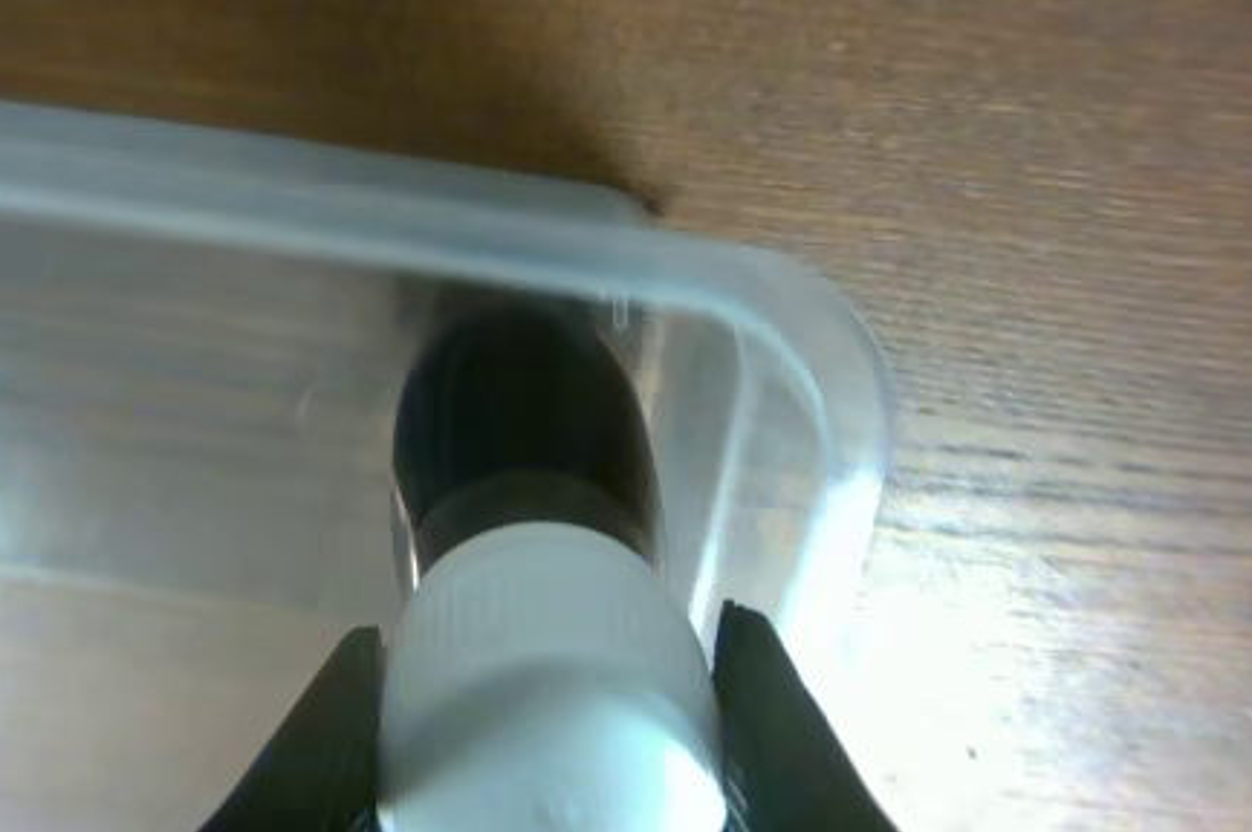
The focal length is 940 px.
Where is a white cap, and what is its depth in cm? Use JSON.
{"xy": [550, 729], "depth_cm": 6.8}
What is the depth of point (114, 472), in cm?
22.0
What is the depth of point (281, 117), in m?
0.19
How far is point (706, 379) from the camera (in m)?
0.20
